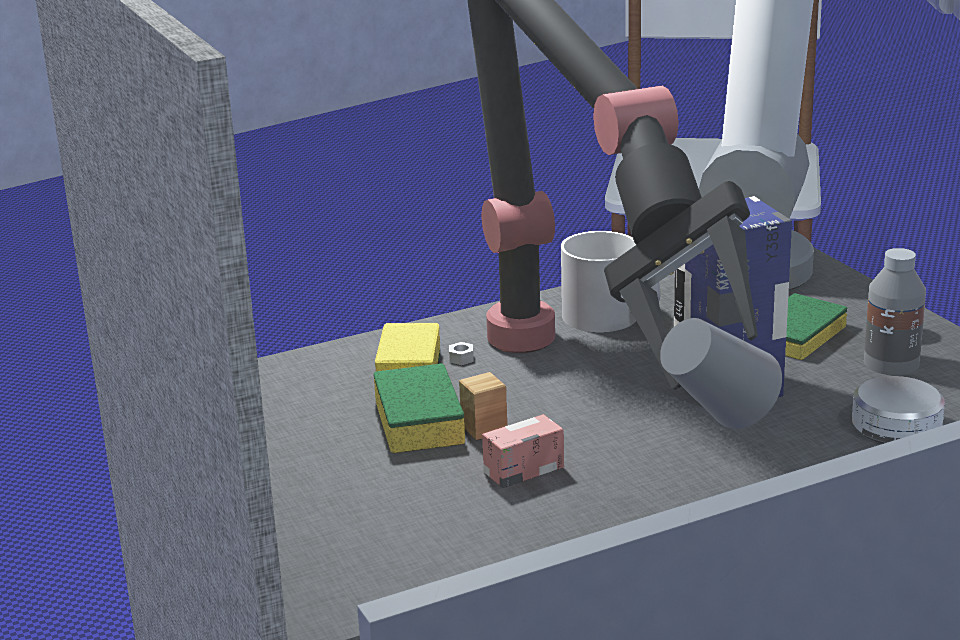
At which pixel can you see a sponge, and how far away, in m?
(419, 408), 1.547 m

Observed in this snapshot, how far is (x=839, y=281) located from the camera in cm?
186.3

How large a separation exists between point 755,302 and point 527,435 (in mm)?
268

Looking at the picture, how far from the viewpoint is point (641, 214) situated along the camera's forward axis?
139.6 centimetres

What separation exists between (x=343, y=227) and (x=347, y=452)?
2.940 metres

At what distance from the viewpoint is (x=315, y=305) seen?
3982 mm

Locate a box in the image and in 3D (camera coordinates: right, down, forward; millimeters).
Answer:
(523, 450), at (40, 120, 1469)

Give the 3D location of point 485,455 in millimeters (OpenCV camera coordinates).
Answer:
(5, 126, 1487)

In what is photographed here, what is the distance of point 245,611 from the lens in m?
1.254

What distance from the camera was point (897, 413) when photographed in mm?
1503

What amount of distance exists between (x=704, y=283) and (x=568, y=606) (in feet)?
1.993

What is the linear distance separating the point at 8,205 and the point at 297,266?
1.048 meters

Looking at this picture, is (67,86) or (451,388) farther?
(451,388)

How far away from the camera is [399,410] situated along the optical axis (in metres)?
1.545

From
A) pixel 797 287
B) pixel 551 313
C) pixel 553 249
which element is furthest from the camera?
pixel 553 249

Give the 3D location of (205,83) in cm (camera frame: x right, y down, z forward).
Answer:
(-17.8, -15.3, 103.7)

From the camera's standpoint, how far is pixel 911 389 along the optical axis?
1544 millimetres

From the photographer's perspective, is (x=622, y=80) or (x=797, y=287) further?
(x=797, y=287)

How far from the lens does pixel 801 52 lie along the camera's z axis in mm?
1752
